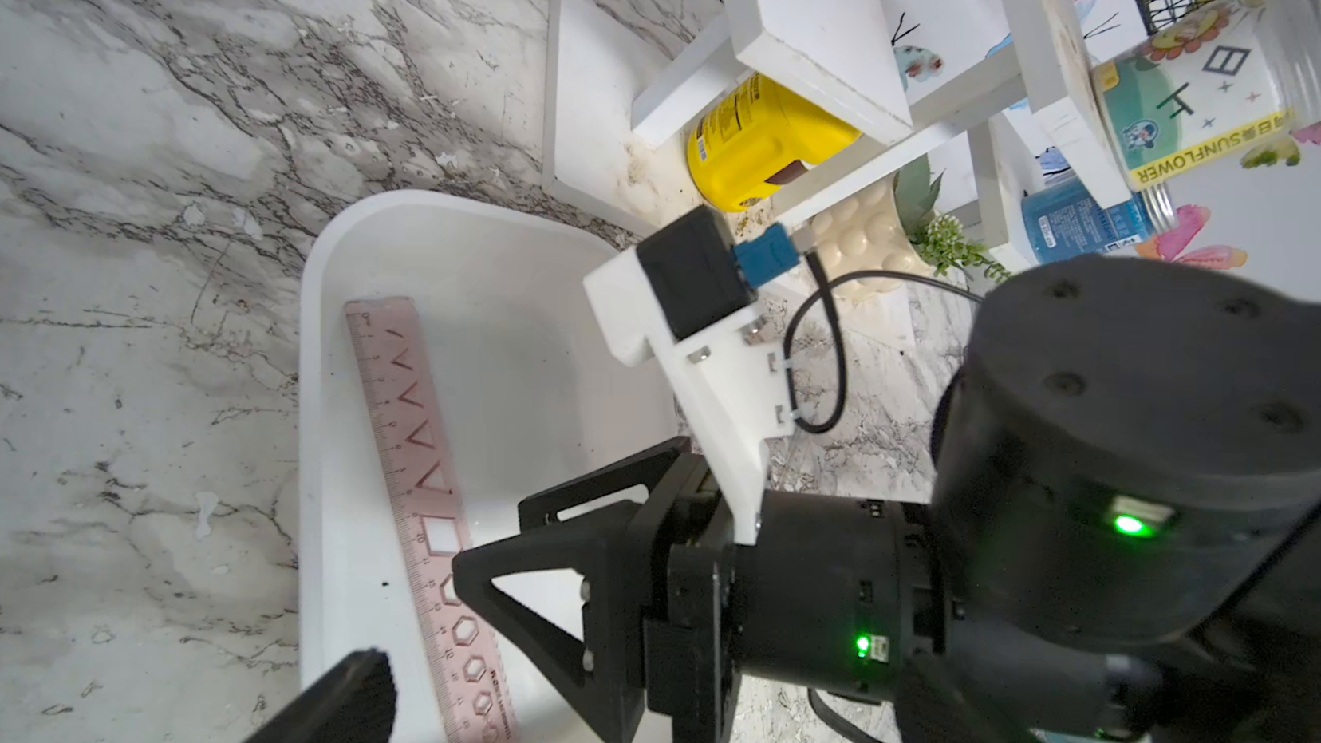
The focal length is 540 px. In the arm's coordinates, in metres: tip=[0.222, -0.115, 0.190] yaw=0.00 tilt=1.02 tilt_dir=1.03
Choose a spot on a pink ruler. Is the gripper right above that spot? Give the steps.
Pink ruler: pixel (382, 320)
Where the gripper would land: (365, 624)
Offset right in the picture ≈ -0.015 m, ignoring height (the point only appears right of the landing spot because of the viewpoint)
Offset up in the picture ≈ 0.125 m
Picture right, in the arm's axes = (cos(yaw), sin(yaw)) = (cos(0.00), sin(0.00)) = (1.000, 0.000)
Picture up, in the arm's axes = (-sin(yaw), cos(yaw)) = (0.000, 1.000)
Move = offset right · picture right + offset up · picture up = -0.015 · (1.000, 0.000) + 0.125 · (0.000, 1.000) = (-0.015, 0.125) m
New position = tip + move = (0.222, -0.115) + (-0.015, 0.125) = (0.207, 0.010) m
Length of the move = √((-0.015)² + 0.125²) = 0.126 m
Lined up (within 0.02 m)? 0.126 ≥ 0.02, so no
